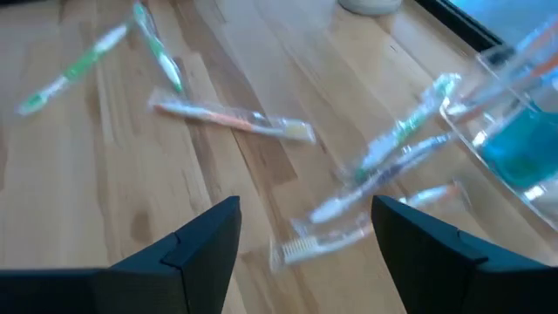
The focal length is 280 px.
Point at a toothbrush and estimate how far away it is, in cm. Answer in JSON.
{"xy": [36, 103], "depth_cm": 32.7}
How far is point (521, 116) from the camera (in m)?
0.254
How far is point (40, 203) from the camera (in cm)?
26.3
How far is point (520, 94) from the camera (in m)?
0.254
